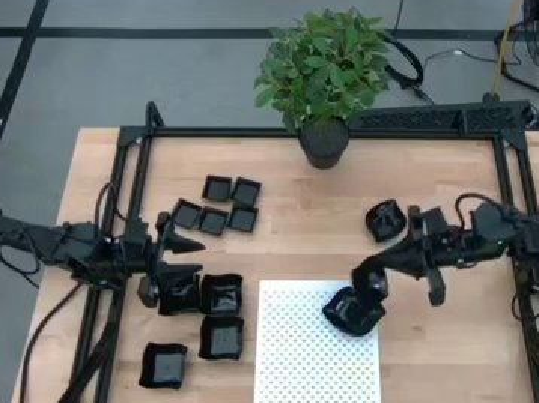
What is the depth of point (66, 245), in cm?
77.6
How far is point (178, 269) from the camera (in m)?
0.837
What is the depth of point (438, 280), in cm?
70.7
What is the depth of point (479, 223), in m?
0.704
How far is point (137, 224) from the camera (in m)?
0.817
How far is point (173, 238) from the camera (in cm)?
87.4
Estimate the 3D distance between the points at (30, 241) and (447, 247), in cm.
72.9
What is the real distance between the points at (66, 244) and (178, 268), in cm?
18.1
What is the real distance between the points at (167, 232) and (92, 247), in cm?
13.3
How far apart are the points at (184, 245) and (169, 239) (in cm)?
2.9
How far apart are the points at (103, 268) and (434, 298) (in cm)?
56.7
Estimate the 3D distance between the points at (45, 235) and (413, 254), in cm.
65.3
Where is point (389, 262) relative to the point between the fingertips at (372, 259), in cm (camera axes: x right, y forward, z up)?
2.6, -0.8, -0.4
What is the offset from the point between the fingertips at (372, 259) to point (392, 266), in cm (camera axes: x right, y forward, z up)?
3.2, -0.1, -1.2
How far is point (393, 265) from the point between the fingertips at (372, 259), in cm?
3.5
